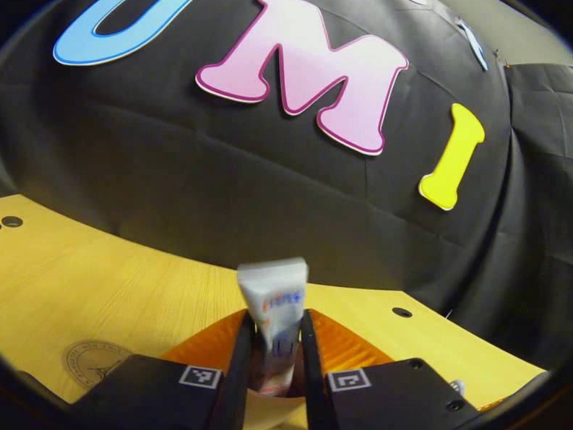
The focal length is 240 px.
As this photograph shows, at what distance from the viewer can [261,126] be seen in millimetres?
330

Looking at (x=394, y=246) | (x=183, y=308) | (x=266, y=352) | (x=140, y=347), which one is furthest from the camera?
(x=394, y=246)

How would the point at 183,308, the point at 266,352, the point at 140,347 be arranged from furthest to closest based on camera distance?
the point at 183,308 > the point at 140,347 > the point at 266,352

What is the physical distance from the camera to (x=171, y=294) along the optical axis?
0.913ft

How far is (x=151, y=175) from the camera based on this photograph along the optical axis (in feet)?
1.058

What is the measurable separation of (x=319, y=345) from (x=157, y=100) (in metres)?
0.385

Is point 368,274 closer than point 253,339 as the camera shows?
No

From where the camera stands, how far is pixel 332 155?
14.75 inches

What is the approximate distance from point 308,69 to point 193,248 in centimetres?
40.6

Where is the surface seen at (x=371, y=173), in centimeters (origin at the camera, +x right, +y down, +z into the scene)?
(16.0, -8.8, 40.7)

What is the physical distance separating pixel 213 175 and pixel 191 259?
18.6 cm

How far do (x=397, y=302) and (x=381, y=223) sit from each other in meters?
0.252

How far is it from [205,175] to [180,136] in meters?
0.082

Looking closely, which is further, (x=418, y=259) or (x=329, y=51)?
(x=418, y=259)

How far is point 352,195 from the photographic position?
16.31 inches

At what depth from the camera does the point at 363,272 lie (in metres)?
0.504

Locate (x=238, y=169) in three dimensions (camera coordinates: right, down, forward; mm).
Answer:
(-75, -81, 350)

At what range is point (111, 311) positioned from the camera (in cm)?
18.8

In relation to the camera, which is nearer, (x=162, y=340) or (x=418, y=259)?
(x=162, y=340)

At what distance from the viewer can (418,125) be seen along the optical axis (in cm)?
40.1

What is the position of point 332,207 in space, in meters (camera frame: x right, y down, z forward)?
(0.083, -0.016, 0.413)

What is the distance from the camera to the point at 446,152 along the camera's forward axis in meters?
0.435

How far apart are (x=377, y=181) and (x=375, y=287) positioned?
0.317m
